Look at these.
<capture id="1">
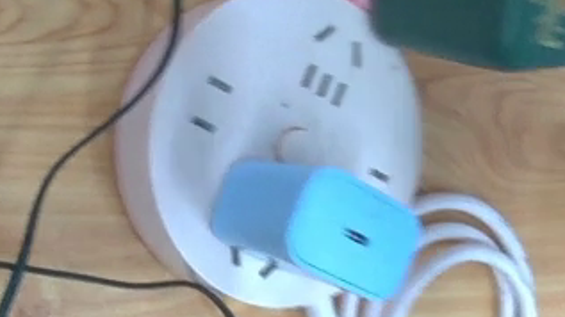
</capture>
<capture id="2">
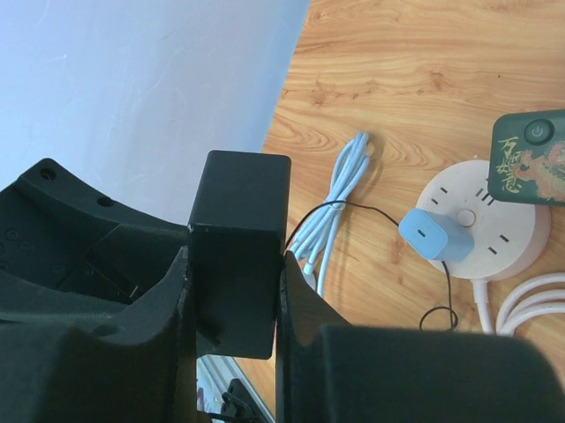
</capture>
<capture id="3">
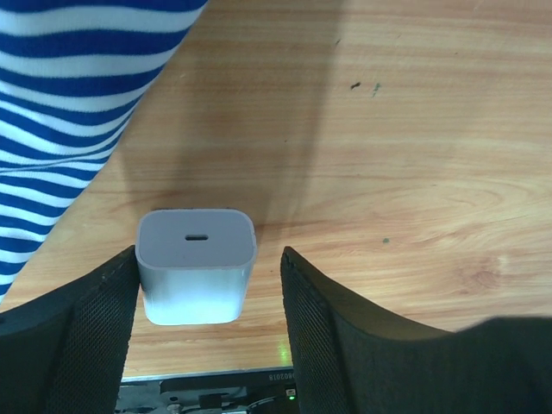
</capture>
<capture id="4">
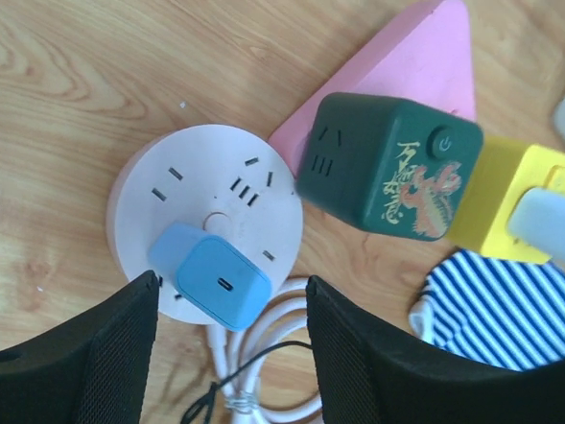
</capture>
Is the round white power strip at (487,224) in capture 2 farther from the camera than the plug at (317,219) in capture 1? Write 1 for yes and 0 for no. 1
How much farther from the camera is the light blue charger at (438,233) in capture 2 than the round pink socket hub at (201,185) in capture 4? 0.088 m
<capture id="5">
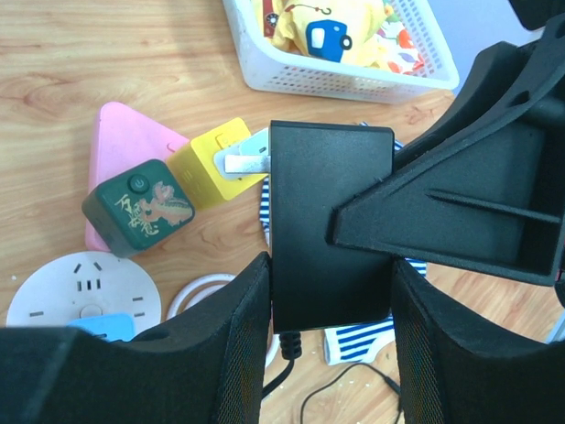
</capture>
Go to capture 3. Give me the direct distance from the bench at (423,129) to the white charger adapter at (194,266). about 0.089 m
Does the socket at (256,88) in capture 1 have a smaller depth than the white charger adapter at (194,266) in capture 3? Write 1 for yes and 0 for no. 0
